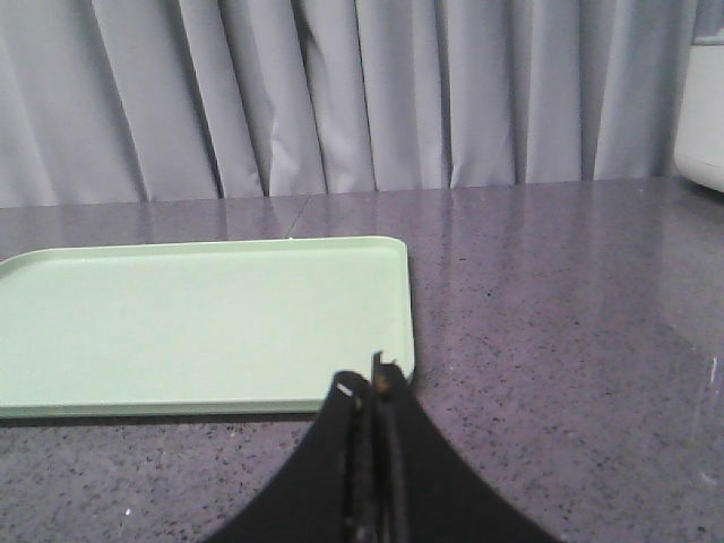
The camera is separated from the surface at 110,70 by 74.1 cm.
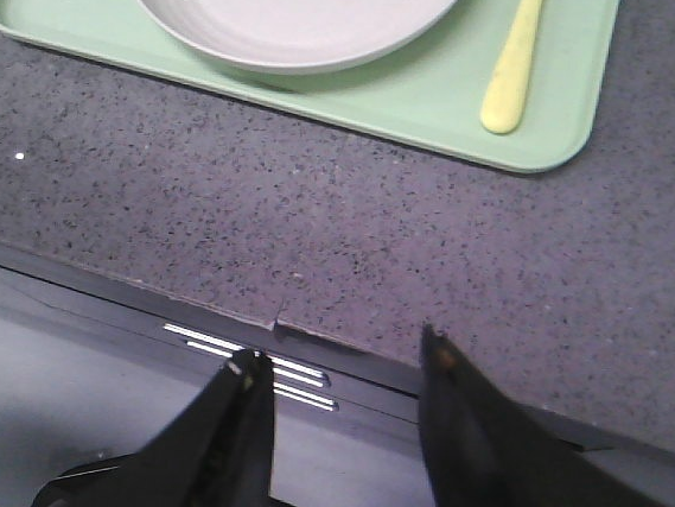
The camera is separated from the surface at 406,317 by 29.4 cm.
